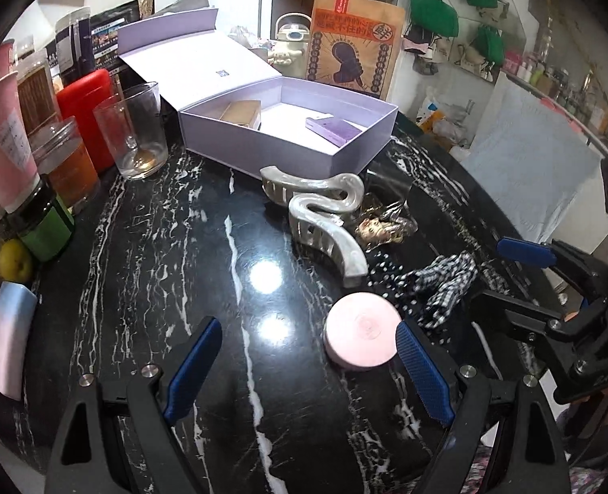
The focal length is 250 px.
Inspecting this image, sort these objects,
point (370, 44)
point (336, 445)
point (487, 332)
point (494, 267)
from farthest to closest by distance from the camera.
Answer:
point (370, 44), point (494, 267), point (487, 332), point (336, 445)

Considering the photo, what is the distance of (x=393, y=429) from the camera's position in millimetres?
118

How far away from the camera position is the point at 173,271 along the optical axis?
18.1cm

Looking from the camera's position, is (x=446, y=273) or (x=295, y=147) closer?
(x=446, y=273)

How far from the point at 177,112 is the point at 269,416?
33.8 centimetres

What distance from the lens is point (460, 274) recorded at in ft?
0.55

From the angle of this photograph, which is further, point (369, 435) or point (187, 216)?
point (187, 216)

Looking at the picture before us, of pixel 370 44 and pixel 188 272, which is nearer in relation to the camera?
pixel 188 272

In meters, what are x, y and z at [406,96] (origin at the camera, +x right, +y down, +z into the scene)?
(0.910, -1.355, 1.788)

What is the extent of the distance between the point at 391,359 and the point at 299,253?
0.356ft

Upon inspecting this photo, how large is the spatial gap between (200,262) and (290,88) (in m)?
0.36

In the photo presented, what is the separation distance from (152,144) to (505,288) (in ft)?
1.39

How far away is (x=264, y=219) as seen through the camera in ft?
0.73

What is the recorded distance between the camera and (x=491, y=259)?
21.2 cm

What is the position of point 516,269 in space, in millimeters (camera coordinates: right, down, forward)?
(245, 25, 206)

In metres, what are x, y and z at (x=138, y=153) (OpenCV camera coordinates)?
(-0.194, -0.110, 0.227)

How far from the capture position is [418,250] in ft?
0.69

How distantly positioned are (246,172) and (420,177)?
0.718 ft

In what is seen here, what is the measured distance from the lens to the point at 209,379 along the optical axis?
0.437 ft

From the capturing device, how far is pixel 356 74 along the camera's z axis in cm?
34.6

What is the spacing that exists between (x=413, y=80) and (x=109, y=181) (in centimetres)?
230.3

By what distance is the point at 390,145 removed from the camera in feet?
1.12

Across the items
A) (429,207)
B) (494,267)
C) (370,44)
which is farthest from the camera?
(370,44)
